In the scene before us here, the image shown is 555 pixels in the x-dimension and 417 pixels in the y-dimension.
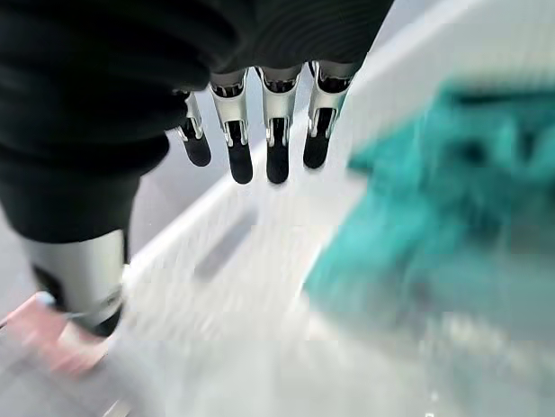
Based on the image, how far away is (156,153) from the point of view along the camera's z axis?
0.065 metres

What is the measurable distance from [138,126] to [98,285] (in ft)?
0.193

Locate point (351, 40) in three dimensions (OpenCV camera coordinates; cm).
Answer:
(1.8, -4.2, 7.4)

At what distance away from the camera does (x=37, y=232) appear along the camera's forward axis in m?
0.071

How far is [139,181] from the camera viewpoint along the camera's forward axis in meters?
0.066

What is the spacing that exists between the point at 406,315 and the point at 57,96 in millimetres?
261

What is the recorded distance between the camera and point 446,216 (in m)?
0.225

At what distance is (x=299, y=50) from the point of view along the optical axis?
7.0cm

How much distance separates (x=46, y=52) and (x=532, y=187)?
0.259 metres

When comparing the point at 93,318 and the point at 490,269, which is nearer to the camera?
the point at 93,318

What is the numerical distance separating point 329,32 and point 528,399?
0.760 feet

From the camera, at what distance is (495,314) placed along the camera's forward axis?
0.203 metres

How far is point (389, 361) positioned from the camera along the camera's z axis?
0.751 ft

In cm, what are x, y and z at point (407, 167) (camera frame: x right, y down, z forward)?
(10.7, -3.4, 24.1)

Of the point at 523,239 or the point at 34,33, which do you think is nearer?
the point at 34,33

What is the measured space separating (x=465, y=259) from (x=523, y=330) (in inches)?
2.20

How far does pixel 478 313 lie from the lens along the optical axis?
209 mm

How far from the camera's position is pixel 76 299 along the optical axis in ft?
0.281

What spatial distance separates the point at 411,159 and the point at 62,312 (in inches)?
9.70

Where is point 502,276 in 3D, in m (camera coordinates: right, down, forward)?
(0.158, 0.048, 0.204)

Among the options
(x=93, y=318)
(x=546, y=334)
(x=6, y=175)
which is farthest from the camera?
(x=546, y=334)

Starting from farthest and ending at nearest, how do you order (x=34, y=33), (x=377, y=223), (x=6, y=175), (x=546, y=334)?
(x=377, y=223) → (x=546, y=334) → (x=6, y=175) → (x=34, y=33)

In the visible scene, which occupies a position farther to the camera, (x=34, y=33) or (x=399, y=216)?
(x=399, y=216)
